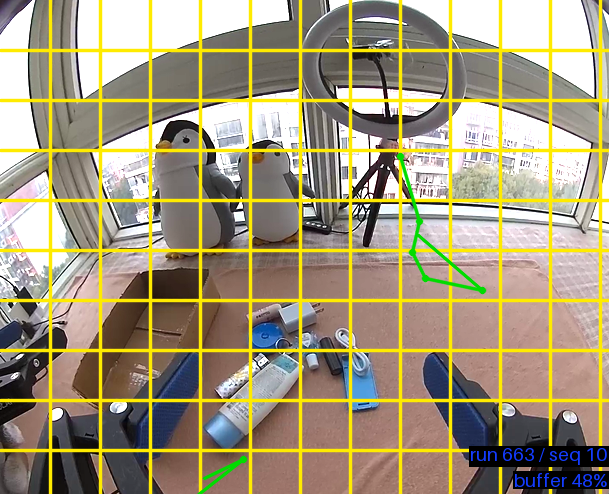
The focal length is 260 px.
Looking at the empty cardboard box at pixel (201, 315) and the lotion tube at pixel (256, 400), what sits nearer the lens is the lotion tube.
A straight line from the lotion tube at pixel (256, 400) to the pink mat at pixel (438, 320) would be 28 cm long.
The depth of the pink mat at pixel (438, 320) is 35 cm.
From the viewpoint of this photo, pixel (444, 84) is 41 cm away.
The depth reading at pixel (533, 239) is 50 cm.
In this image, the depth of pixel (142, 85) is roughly 42 cm.
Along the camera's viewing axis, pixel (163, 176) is 49 cm out.
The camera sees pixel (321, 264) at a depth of 49 cm.
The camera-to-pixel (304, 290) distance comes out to 44 cm.
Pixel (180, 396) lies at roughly 8 cm from the camera.
